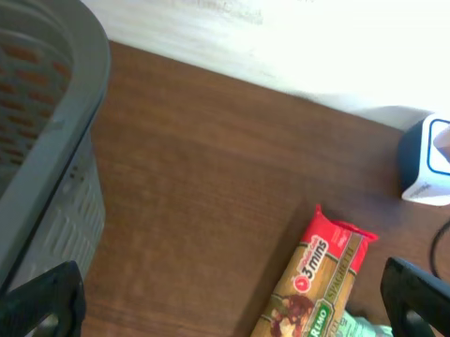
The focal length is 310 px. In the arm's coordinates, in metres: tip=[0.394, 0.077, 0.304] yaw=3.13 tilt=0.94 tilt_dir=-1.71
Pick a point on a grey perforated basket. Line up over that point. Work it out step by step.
Grey perforated basket: at (22, 57)
Where the gripper would land: (188, 313)
Offset right in the picture ≈ -0.146 m
Offset up in the picture ≈ 0.163 m
Picture right, in the arm's axes = (cos(yaw), sin(yaw)) = (cos(3.13), sin(3.13)) = (-1.000, 0.012)
Picture up, in the arm's axes = (-sin(yaw), cos(yaw)) = (-0.012, -1.000)
Move = offset right · picture right + offset up · picture up = -0.146 · (-1.000, 0.012) + 0.163 · (-0.012, -1.000) = (0.144, -0.165) m
Goal = tip + move = (0.394, 0.077) + (0.144, -0.165) = (0.538, -0.088) m
Distance to move = √(0.144² + (-0.165)²) = 0.219 m
Lined up already (within 0.02 m)? 0.219 ≥ 0.02, so no
